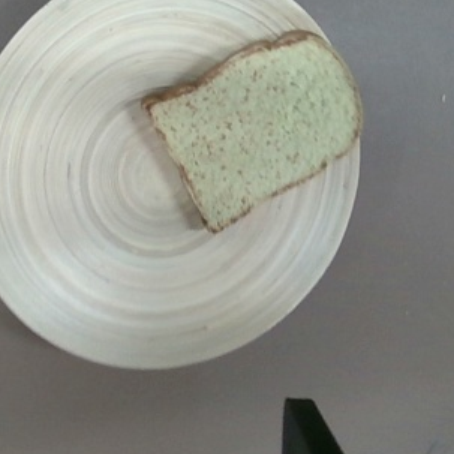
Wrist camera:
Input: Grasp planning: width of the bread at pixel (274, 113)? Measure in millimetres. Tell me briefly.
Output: I'd estimate 140 millimeters.
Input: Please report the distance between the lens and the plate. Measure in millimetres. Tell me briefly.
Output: Somewhere near 451 millimeters.
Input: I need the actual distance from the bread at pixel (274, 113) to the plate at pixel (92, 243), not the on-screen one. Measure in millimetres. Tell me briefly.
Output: About 170 millimeters apart.
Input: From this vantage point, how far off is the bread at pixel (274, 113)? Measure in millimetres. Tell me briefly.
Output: Around 429 millimeters.
